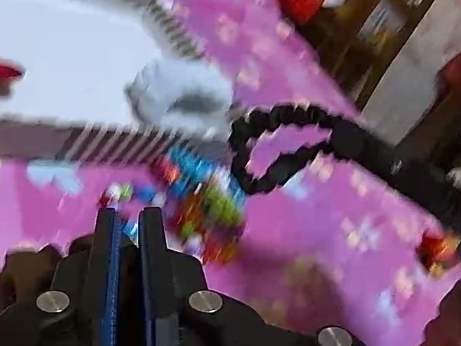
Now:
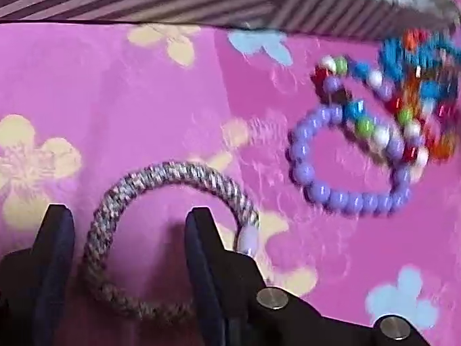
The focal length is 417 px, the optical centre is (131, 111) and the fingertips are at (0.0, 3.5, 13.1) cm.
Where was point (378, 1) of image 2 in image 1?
[161, 134]
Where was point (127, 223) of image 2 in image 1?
out of view
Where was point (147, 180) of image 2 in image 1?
out of view
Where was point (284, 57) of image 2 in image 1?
[73, 186]
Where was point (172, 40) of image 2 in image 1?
out of view
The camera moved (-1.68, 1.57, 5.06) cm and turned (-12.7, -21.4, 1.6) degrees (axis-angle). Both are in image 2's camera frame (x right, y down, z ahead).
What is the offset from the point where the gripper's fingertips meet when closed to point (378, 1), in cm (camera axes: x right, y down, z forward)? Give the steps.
Same point in image 1: (161, 134)
Lens distortion: too large to triangulate
Estimated depth ≈ 19.4 cm
Right of the camera ≈ 13.6 cm
Down from the camera ≈ -6.1 cm
From the fingertips = (right, down, depth) − fingertips = (13.6, -6.1, 19.4) − (0.0, 3.5, 13.1) = (13.6, -9.6, 6.3) cm
Between the fingers? no
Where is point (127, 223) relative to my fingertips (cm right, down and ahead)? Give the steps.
Same point in image 1: out of view, so can't triangulate
Estimated depth ≈ 13.3 cm
Right of the camera = (x − centre x) × depth ÷ focal length = (127 − 131) × 13.3 ÷ 417 = -0.1 cm
Down from the camera = (y − centre y) × depth ÷ focal length = (223 − 111) × 13.3 ÷ 417 = 3.6 cm
From the fingertips = (right, down, depth) − fingertips = (-0.1, 3.6, 13.3) − (0.0, 3.5, 13.1) = (-0.1, 0.1, 0.2) cm
Between the fingers? yes
